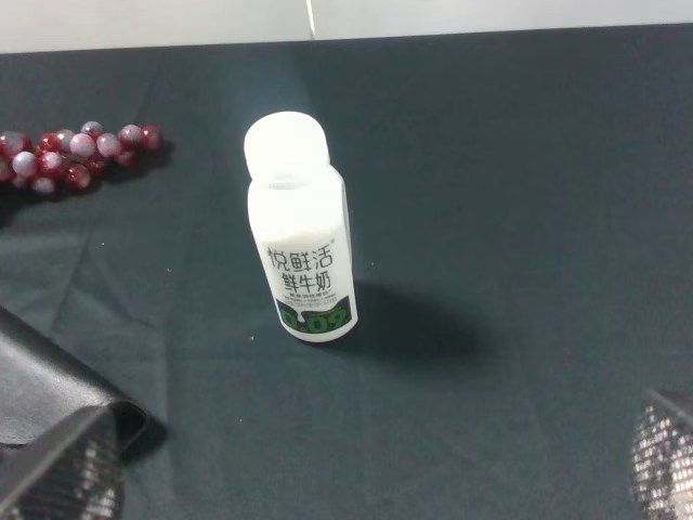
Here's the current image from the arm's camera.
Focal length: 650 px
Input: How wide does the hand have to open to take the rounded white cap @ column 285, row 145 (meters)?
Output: 0.040 m.
